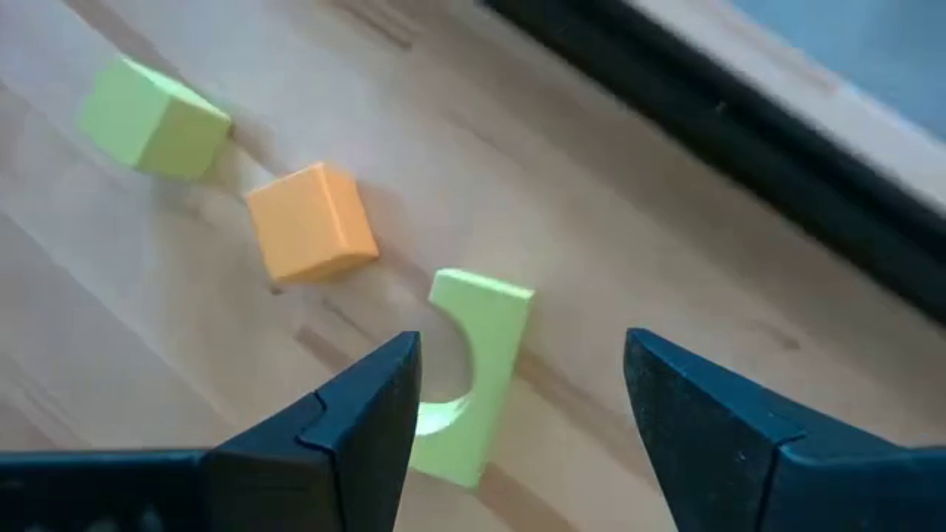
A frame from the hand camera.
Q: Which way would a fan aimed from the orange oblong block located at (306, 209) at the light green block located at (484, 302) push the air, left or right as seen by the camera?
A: right
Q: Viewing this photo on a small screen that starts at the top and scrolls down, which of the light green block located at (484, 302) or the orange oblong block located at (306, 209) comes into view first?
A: the orange oblong block
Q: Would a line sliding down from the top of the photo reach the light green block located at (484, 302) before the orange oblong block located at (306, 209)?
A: no
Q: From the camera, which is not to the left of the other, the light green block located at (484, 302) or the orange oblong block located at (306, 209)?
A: the light green block
